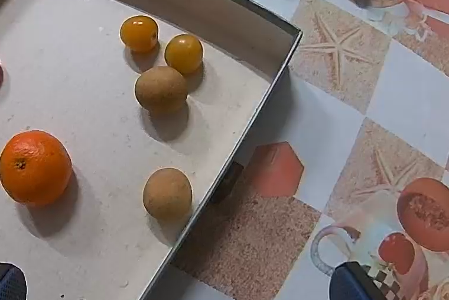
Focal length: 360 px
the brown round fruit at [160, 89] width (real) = 3 cm
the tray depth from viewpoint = 19 cm
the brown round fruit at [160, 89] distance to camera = 18 cm
